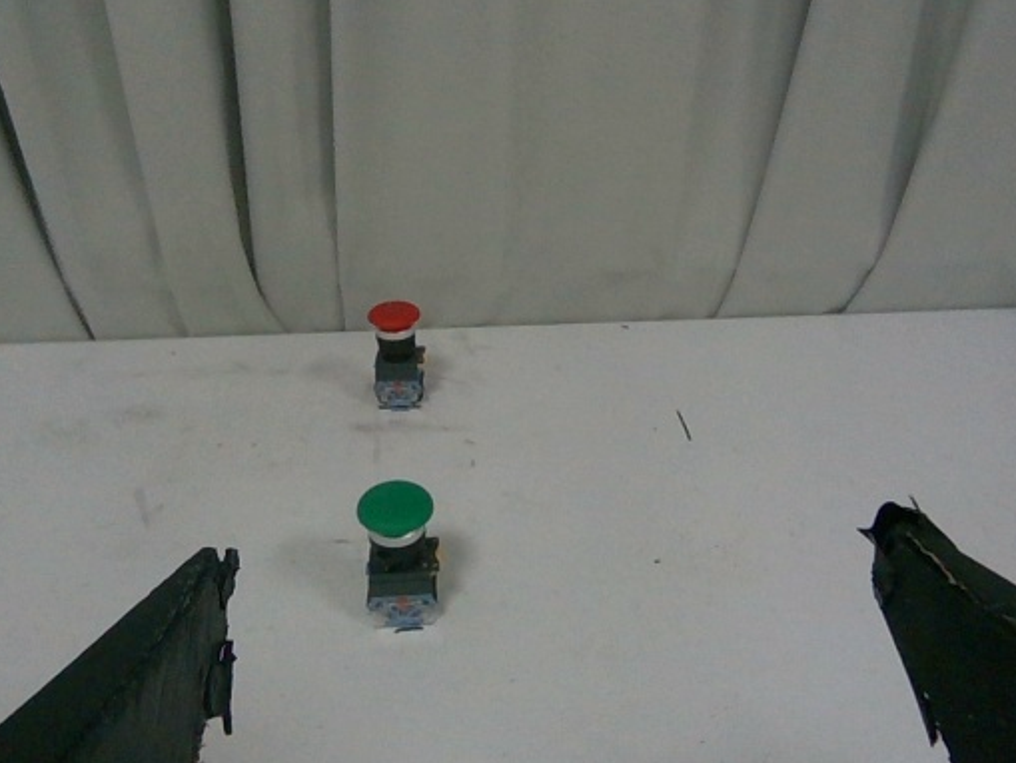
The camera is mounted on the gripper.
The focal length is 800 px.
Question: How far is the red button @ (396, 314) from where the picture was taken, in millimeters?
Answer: 582

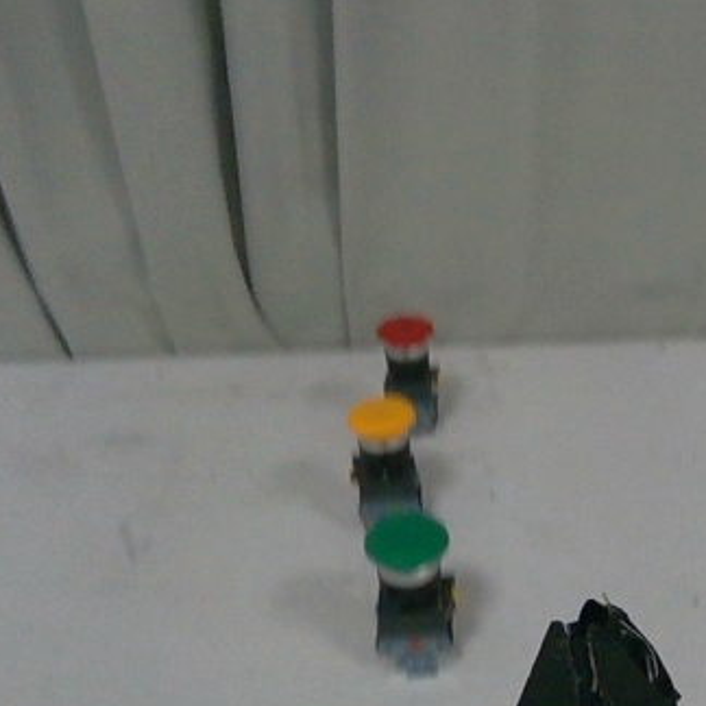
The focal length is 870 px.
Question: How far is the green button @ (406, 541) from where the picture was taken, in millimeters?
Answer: 393

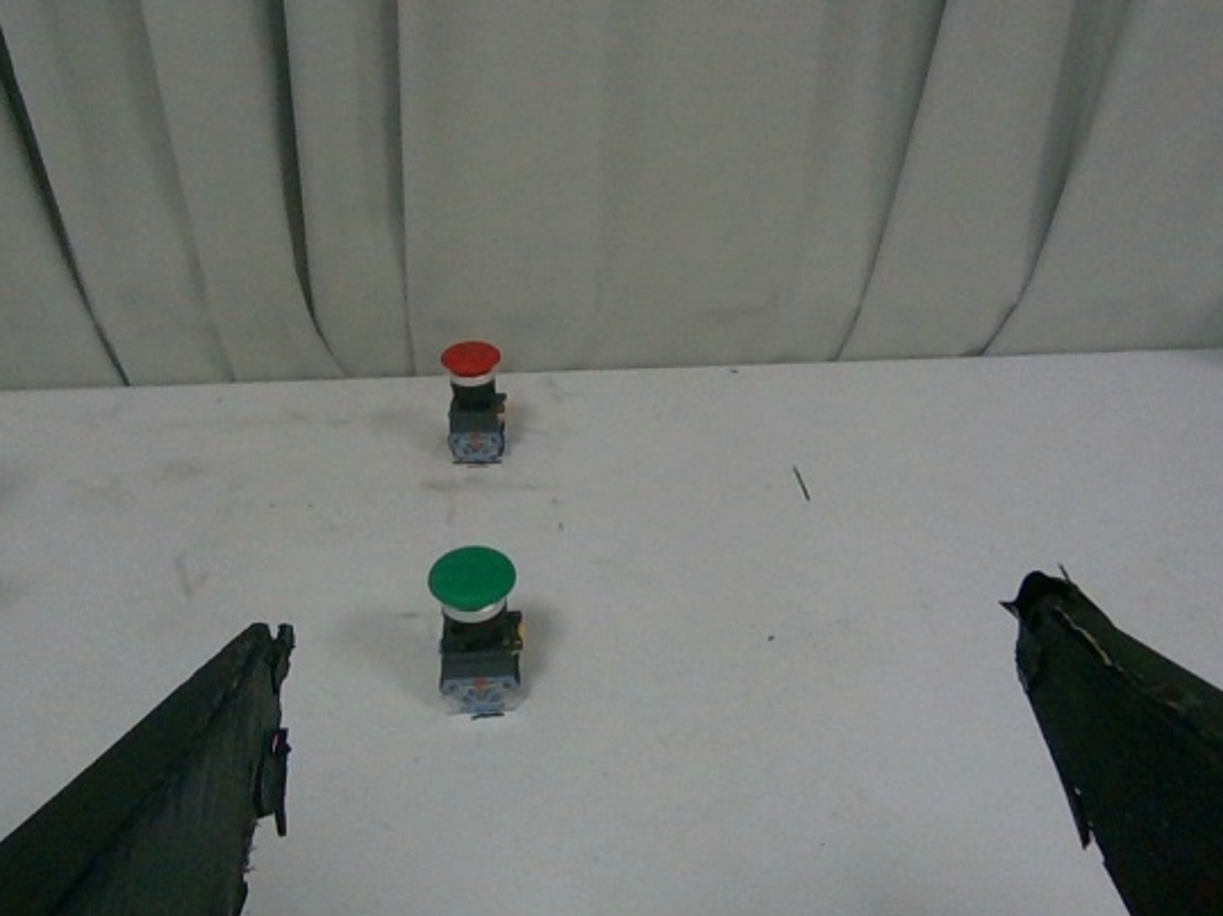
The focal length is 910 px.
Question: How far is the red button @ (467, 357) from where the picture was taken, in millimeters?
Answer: 581

